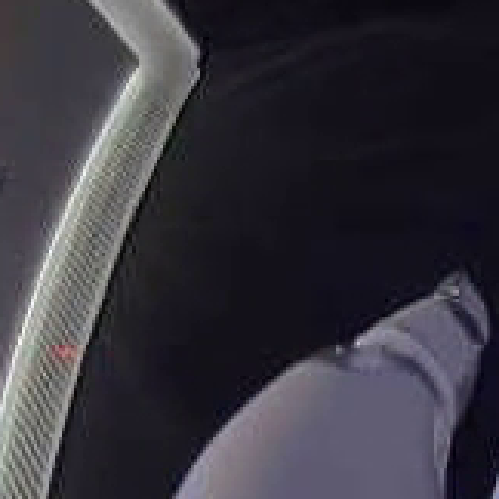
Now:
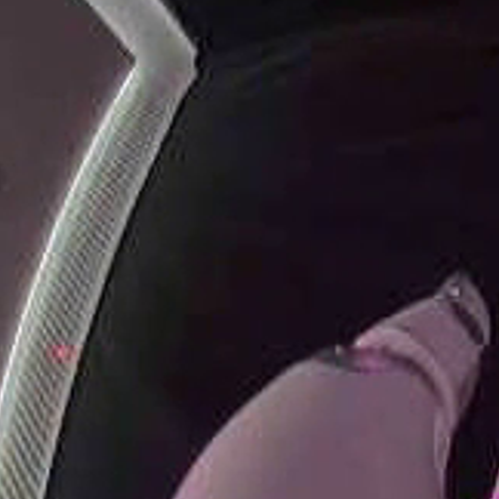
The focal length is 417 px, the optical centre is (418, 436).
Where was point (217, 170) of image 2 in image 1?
[219, 172]
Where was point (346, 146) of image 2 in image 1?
[348, 148]
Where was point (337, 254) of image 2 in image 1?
[339, 255]
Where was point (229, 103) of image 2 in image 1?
[231, 104]
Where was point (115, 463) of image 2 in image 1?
[117, 464]
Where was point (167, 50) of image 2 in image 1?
[170, 52]
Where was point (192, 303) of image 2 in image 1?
[194, 304]
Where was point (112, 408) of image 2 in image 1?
[114, 409]
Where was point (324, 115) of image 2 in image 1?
[327, 117]
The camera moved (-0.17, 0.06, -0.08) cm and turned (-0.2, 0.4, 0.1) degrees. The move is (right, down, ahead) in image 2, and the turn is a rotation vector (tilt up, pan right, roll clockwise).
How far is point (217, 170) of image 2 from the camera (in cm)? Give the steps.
Same point in image 1: (219, 172)
Lens distortion: too large to triangulate
Depth ≈ 84.8 cm
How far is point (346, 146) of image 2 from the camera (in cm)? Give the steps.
Same point in image 1: (348, 148)
Lens distortion: too large to triangulate
Depth ≈ 70.4 cm
